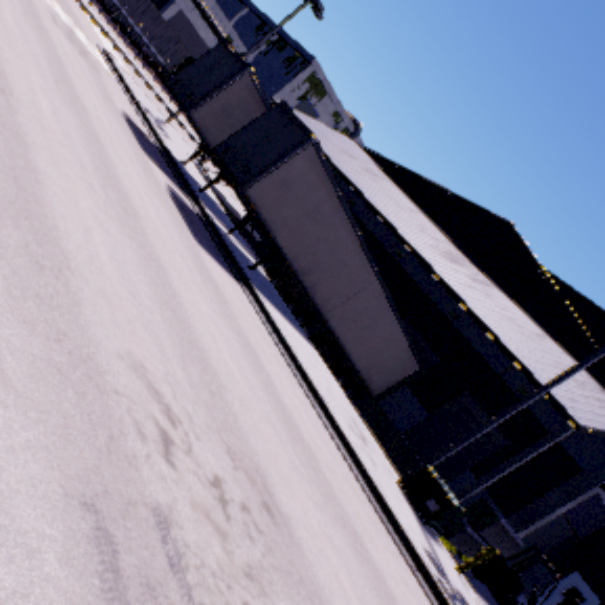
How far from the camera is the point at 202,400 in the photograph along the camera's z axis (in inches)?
367

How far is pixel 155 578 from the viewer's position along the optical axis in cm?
510

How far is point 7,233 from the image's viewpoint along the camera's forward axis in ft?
22.7

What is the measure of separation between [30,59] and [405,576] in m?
14.0

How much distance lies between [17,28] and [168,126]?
20.4m

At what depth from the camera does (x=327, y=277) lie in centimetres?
2577

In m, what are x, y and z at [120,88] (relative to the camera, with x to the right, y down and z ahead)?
(-8.31, -9.65, 29.52)

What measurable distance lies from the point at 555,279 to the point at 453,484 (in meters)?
10.7

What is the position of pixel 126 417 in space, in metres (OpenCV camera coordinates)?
(-1.81, 1.18, 6.61)

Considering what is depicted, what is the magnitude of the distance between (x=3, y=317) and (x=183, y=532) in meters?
2.58

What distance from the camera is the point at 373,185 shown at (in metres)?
35.1

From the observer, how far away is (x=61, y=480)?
4778 millimetres

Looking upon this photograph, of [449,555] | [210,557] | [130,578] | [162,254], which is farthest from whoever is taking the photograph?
[449,555]

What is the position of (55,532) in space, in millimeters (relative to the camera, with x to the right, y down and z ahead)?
(-1680, 1565, 4297)

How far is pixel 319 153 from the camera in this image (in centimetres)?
2167

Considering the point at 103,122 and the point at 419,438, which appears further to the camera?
the point at 419,438

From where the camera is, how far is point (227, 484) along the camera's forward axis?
800cm

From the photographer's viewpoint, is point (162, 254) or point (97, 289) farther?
point (162, 254)

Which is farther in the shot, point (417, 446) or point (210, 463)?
point (417, 446)

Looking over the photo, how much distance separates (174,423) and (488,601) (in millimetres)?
18188

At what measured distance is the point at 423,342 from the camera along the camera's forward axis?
34.1 m

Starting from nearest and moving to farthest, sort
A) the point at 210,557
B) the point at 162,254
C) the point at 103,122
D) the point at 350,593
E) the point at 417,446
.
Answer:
the point at 210,557, the point at 350,593, the point at 162,254, the point at 103,122, the point at 417,446

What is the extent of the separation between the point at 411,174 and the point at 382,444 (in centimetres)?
1572
